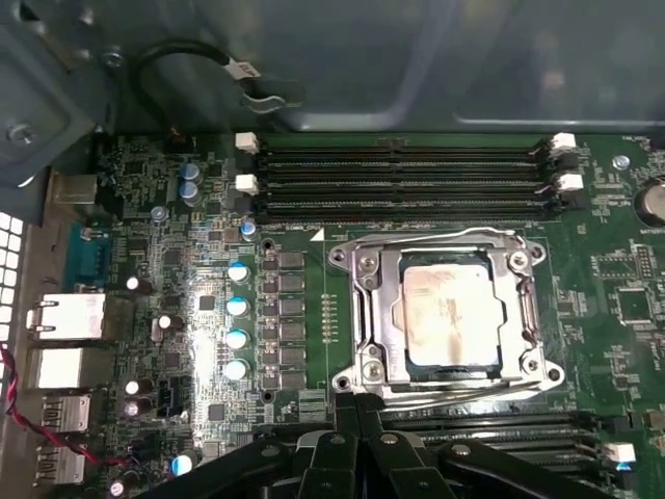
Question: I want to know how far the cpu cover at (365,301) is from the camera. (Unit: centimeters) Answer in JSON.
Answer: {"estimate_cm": 18.1}

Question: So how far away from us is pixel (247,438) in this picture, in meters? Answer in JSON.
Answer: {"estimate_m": 0.169}

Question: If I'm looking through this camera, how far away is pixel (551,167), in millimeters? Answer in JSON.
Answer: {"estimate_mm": 191}

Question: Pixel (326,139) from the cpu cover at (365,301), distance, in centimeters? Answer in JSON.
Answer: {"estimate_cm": 8.1}

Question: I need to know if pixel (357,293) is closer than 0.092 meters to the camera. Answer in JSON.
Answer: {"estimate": false}

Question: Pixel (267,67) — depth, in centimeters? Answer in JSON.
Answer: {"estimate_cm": 16.3}

